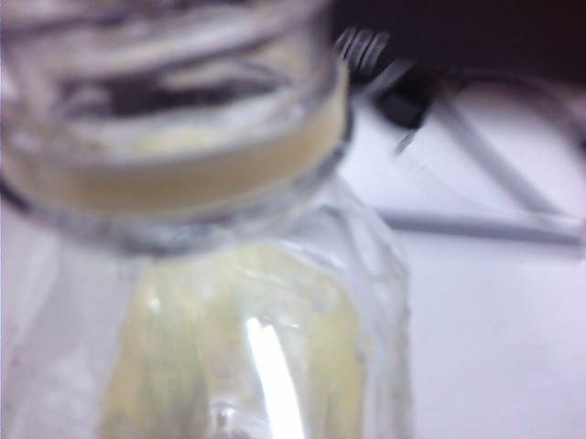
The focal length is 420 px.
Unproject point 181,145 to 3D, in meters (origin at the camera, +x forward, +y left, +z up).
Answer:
(0.252, 0.070, 0.044)

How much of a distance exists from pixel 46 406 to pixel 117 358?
30mm

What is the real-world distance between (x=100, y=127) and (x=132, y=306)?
122mm

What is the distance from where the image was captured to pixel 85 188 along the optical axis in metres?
0.227

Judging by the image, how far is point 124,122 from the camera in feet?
0.841

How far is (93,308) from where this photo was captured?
18.6 centimetres

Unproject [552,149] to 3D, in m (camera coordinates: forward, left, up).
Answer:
(0.319, -0.194, 0.052)

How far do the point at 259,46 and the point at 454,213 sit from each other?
0.547 feet

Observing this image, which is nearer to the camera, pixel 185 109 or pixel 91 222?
pixel 91 222

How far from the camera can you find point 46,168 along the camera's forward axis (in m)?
0.229

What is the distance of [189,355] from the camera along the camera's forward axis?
6.86 inches

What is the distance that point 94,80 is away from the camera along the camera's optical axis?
0.843 feet

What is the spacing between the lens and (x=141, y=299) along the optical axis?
190 millimetres

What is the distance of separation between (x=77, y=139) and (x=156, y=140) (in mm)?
43

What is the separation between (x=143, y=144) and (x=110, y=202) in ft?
0.140

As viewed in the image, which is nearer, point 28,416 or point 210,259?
point 28,416

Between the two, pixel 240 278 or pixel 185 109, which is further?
pixel 185 109

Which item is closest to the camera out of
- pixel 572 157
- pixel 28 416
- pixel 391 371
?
pixel 28 416

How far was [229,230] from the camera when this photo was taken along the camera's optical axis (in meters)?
0.222

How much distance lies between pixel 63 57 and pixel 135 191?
10.2cm

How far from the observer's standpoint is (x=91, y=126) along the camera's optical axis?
25.0cm

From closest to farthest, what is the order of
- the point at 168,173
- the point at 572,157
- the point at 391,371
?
the point at 391,371 → the point at 168,173 → the point at 572,157

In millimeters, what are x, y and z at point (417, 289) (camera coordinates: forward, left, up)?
(226, -64, -39)
